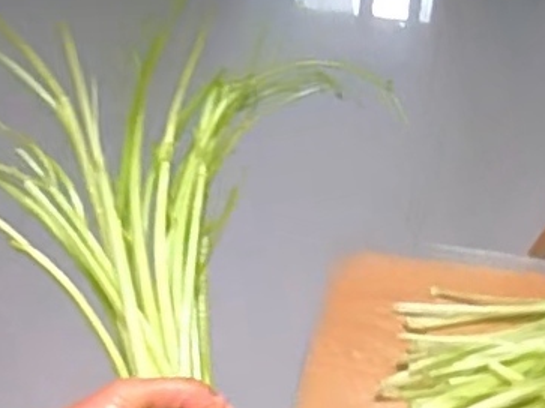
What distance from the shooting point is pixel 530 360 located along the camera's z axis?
0.629m

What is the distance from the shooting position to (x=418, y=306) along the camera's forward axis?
71.1 centimetres

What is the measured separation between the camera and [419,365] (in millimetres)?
649

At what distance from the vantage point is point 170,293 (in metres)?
0.507

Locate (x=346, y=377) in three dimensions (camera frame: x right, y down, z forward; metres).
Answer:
(0.059, 0.140, 0.669)

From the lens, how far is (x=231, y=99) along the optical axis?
53.0 cm

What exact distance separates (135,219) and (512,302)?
357mm

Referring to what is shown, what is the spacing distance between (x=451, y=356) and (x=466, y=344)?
0.015 metres

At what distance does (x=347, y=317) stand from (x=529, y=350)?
15.8 centimetres

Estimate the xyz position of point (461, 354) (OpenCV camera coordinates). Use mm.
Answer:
(148, 118, 645)

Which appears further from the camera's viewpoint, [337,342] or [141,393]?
[337,342]

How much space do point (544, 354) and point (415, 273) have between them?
14.5 centimetres

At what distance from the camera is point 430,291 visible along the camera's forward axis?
724 mm

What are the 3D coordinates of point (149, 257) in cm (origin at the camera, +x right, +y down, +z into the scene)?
(-7.3, 3.2, 50.8)

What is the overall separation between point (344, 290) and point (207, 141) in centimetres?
26.2

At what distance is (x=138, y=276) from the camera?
51.1cm

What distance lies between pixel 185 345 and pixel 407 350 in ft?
0.768

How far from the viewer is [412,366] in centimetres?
65.1

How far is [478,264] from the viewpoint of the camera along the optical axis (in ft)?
2.433
